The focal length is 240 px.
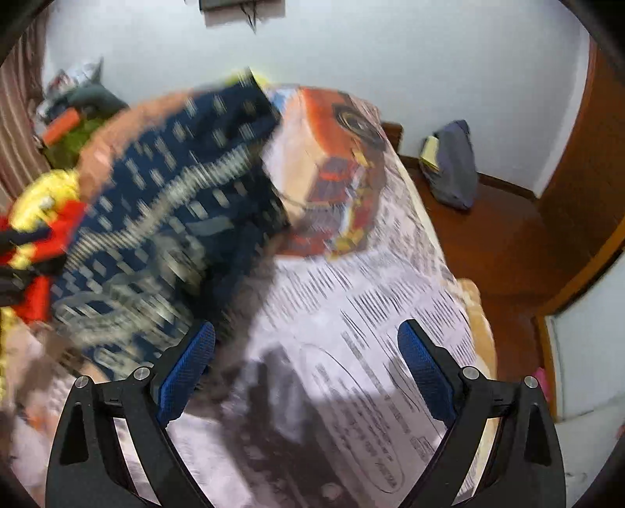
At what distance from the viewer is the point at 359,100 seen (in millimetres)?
522

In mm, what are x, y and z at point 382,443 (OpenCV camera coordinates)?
(51, 122, 118)

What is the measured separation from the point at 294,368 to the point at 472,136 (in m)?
1.513

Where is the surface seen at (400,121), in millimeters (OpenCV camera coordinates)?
(507, -732, 1067)

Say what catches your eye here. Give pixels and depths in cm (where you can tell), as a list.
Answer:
- bedspread (371,312): 19.0 cm
- grey bag (453,167): 96.8 cm
- navy garment (168,218)
- wooden floor (504,250): 90.6 cm

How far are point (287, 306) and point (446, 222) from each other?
1.074 metres

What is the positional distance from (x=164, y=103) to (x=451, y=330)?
0.730 metres

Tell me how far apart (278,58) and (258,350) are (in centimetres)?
125.8

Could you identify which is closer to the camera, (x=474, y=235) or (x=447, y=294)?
(x=447, y=294)

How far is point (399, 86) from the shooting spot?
2.980 ft

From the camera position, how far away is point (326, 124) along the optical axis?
421 mm

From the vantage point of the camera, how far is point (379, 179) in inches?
14.52

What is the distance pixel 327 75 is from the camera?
0.926 meters

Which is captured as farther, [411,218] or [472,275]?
[472,275]

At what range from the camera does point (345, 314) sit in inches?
7.42

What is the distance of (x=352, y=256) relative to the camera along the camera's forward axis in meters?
0.250

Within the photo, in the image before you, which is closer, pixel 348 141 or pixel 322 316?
pixel 322 316

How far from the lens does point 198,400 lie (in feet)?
0.467
